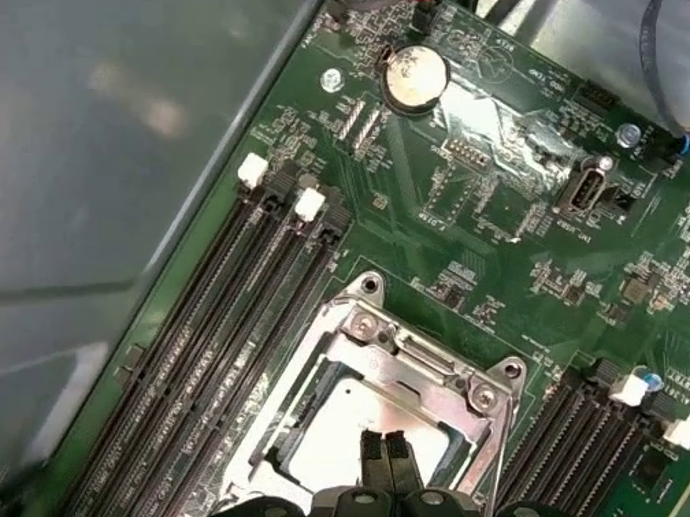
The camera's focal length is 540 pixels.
Query: Where in the image do you see the cpu, and how far from the camera (in millimeters)?
Result: (321,449), 177 mm
Query: I want to know how far the surface at (252,494) is from the camera. (in millimeters)
Result: 179 mm
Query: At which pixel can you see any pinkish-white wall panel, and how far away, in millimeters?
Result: This photo doesn't show any pinkish-white wall panel.
Query: I want to know how far the surface at (331,84) is from the camera. (in millimeters)
Result: 184 mm
Query: Check whether the camera can see a socket. Answer yes or no.
Result: yes
